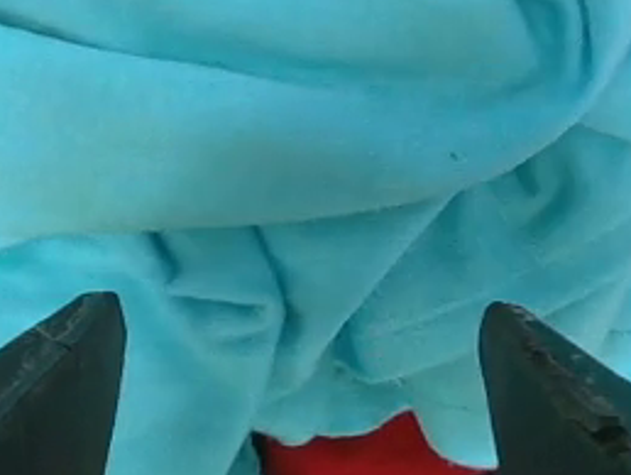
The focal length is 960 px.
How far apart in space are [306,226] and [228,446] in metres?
0.051

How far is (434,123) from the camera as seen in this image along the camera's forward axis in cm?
15.6

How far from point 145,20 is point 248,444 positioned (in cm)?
10.9

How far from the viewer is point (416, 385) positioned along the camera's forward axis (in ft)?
0.658

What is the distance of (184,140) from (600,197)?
0.079m

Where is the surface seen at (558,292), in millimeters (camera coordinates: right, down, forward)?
(47, 11, 185)

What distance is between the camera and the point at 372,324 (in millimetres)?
189

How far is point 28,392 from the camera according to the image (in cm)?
10.4

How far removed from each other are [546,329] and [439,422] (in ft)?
0.253

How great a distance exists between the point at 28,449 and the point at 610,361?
137 millimetres

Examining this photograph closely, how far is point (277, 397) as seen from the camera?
0.651ft

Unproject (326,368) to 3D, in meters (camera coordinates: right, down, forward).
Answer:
(0.002, 0.027, 0.201)

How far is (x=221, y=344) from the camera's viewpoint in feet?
0.589

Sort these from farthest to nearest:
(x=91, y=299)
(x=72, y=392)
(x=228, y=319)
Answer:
(x=228, y=319)
(x=91, y=299)
(x=72, y=392)

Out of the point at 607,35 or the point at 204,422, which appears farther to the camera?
the point at 204,422

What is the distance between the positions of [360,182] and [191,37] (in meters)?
0.036

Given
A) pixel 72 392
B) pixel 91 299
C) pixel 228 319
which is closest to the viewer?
pixel 72 392

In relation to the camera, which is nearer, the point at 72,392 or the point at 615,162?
the point at 72,392

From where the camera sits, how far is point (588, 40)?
156 mm

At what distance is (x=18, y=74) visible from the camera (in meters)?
0.154

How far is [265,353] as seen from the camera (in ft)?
0.592

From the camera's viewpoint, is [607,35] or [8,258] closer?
[607,35]

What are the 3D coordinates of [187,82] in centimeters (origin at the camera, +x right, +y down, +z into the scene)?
(-2.1, -2.5, 15.4)
